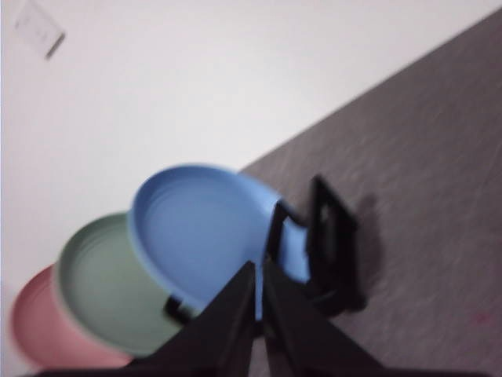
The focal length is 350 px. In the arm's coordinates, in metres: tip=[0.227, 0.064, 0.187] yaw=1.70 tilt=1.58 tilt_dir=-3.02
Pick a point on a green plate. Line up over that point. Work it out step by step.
Green plate: pixel (105, 290)
Where the gripper would land: below the image
Error right in the image ≈ -0.264 m
Error up in the image ≈ 0.252 m
Image right, in the arm's axes = (cos(yaw), sin(yaw)) = (cos(1.70), sin(1.70)) = (-0.129, 0.992)
Image up, in the arm's axes = (-sin(yaw), cos(yaw)) = (-0.992, -0.129)
Move = error right * image right + error up * image up = -0.264 * (-0.129, 0.992) + 0.252 * (-0.992, -0.129) = (-0.216, -0.294) m
New position = tip + move = (0.227, 0.064) + (-0.216, -0.294) = (0.011, -0.230) m
Distance to move = sqrt((-0.216)^2 + (-0.294)^2) = 0.365 m
Lined up already (within 0.02 m)? 0.365 >= 0.02, so no
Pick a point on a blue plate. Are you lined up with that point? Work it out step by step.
Blue plate: pixel (199, 219)
Where the gripper would land: below the image
Error right in the image ≈ -0.110 m
Error up in the image ≈ 0.244 m
Image right, in the arm's axes = (cos(yaw), sin(yaw)) = (cos(1.70), sin(1.70)) = (-0.129, 0.992)
Image up, in the arm's axes = (-sin(yaw), cos(yaw)) = (-0.992, -0.129)
Move = error right * image right + error up * image up = -0.110 * (-0.129, 0.992) + 0.244 * (-0.992, -0.129) = (-0.228, -0.141) m
New position = tip + move = (0.227, 0.064) + (-0.228, -0.141) = (-0.001, -0.077) m
Distance to move = sqrt((-0.228)^2 + (-0.141)^2) = 0.268 m
Lined up (within 0.02 m)? 0.268 >= 0.02, so no
